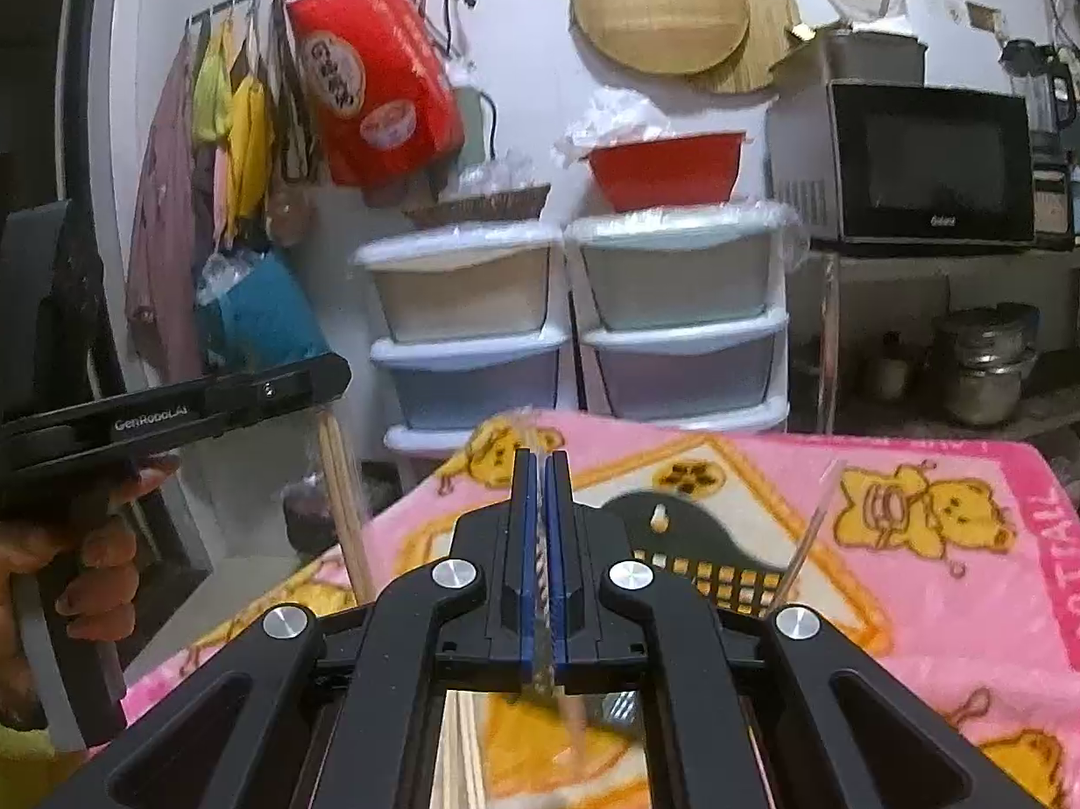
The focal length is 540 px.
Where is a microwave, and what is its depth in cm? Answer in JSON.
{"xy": [877, 164], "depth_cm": 68.9}
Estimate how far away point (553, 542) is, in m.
0.10
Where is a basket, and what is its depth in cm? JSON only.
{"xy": [522, 203], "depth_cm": 86.5}
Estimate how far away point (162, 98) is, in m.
1.06
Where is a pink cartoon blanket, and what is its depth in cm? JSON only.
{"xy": [955, 563], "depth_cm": 35.1}
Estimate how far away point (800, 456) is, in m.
0.61
